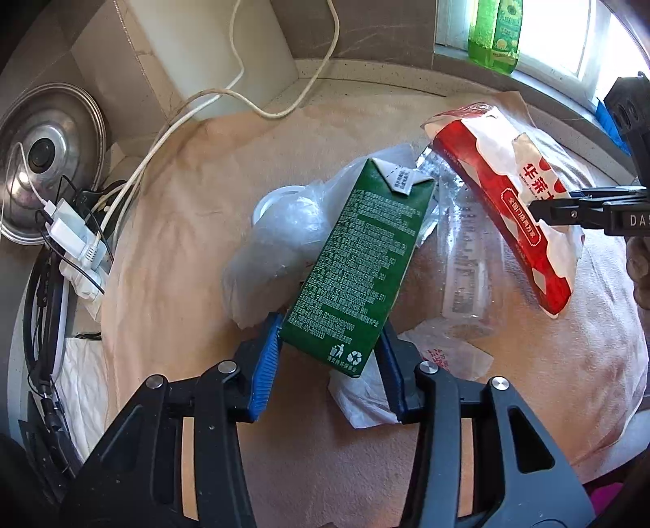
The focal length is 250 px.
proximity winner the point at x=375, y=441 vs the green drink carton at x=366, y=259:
The green drink carton at x=366, y=259.
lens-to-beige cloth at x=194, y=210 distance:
9.5 inches.
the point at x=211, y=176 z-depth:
10.6 inches.
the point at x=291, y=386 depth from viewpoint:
6.0 inches.
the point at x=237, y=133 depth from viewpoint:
11.5 inches.
